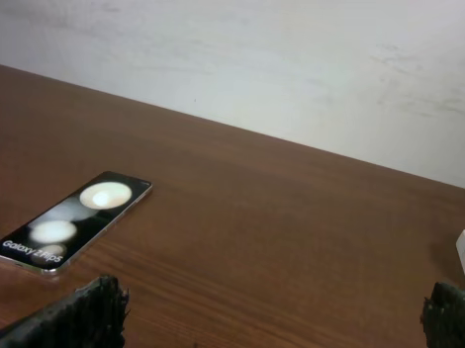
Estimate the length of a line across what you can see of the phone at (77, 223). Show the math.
True span ≈ 16.6 cm
Opposite edges: (16, 264), (143, 180)
Span in pixels = sqrt((143 - 16)^2 + (264 - 180)^2) = 152 px
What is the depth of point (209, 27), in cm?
58.1
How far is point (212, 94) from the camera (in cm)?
63.6
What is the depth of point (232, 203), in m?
0.423
